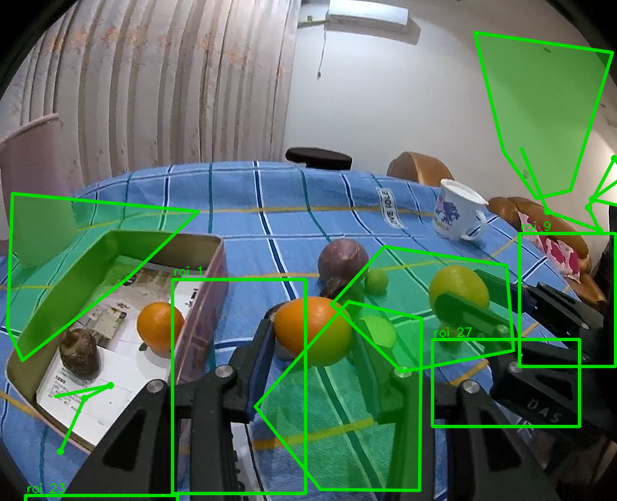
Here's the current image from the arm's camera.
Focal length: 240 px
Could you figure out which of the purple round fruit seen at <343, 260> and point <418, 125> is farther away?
It would be point <418, 125>.

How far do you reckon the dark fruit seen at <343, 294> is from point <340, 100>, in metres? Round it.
About 2.58m, straight-line.

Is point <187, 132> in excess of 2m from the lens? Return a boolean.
false

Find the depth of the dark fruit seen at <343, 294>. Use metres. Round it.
Around 0.20m.

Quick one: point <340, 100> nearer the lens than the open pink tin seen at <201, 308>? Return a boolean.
false

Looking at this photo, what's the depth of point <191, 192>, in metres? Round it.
Looks like 0.33m.

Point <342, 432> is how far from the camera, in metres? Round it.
Somewhere near 0.12m.

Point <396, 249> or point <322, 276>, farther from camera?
Point <396, 249>, by depth.

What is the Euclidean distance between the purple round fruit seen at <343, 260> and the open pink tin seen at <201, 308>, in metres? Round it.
The distance is about 0.13m.

